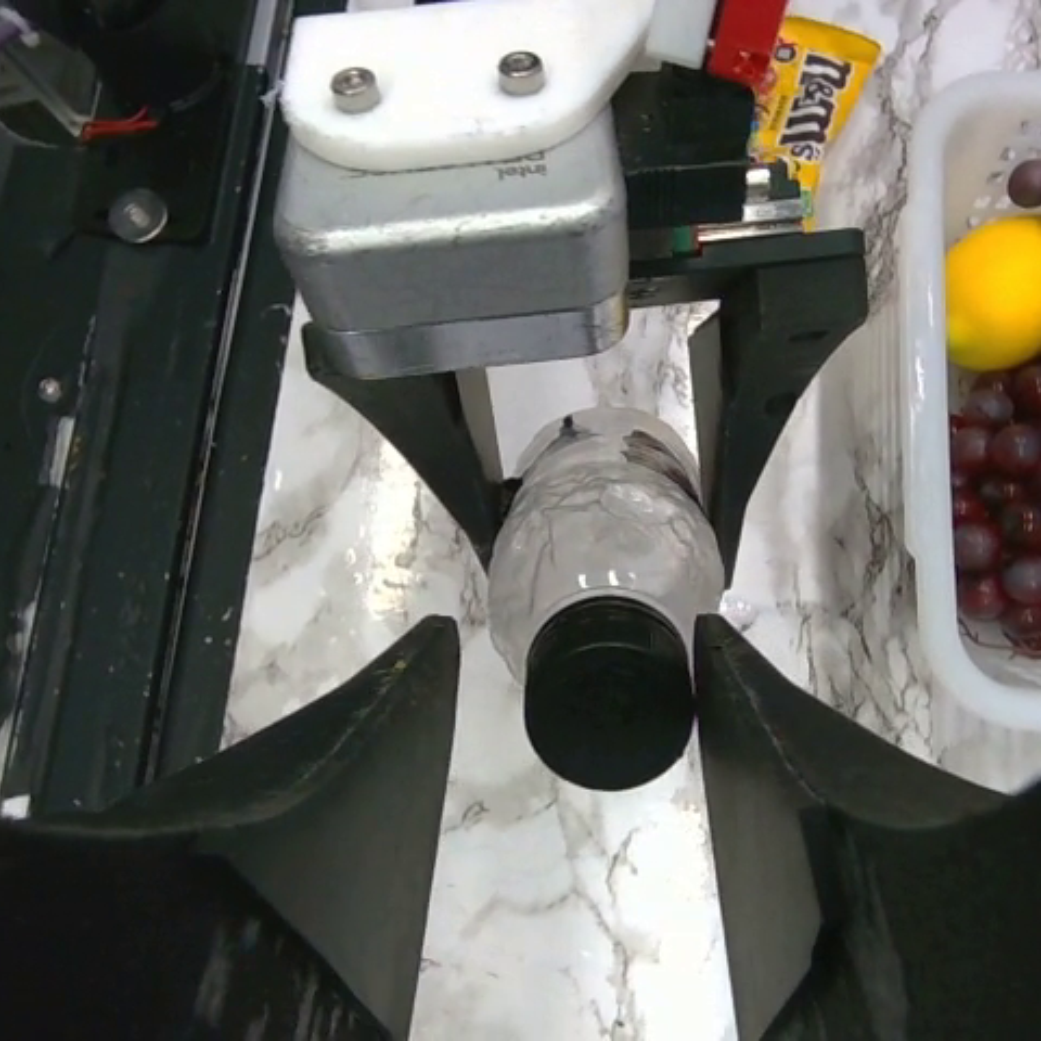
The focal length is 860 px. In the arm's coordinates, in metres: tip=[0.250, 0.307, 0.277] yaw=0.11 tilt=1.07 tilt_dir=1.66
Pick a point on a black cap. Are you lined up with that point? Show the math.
Black cap: pixel (606, 695)
Where the gripper would land if it went straight down: (574, 637)
Gap right in the image ≈ 0.006 m
Gap up in the image ≈ -0.011 m
Image right, in the arm's axes = (cos(yaw), sin(yaw)) = (cos(0.11), sin(0.11)) = (0.994, 0.110)
Image up, in the arm's axes = (-sin(yaw), cos(yaw)) = (-0.110, 0.994)
Move = gap right * image right + gap up * image up = 0.006 * (0.994, 0.110) + (-0.011) * (-0.110, 0.994) = (0.007, -0.010) m
Goal = tip + move = (0.250, 0.307) + (0.007, -0.010) = (0.257, 0.297) m
Length of the move = sqrt(0.007^2 + (-0.010)^2) = 0.012 m
Lined up (within 0.02 m)? 0.012 < 0.02, so yes
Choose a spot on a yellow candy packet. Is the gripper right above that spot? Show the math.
Yellow candy packet: pixel (816, 76)
Where the gripper would land if it went straight down: (574, 637)
Gap right in the image ≈ 0.124 m
Gap up in the image ≈ 0.306 m
Image right, in the arm's axes = (cos(yaw), sin(yaw)) = (cos(0.11), sin(0.11)) = (0.994, 0.110)
Image up, in the arm's axes = (-sin(yaw), cos(yaw)) = (-0.110, 0.994)
Move = gap right * image right + gap up * image up = 0.124 * (0.994, 0.110) + 0.306 * (-0.110, 0.994) = (0.090, 0.318) m
Goal = tip + move = (0.250, 0.307) + (0.090, 0.318) = (0.340, 0.625) m
Length of the move = sqrt(0.090^2 + 0.318^2) = 0.330 m
Lined up (within 0.02 m)? 0.330 >= 0.02, so no
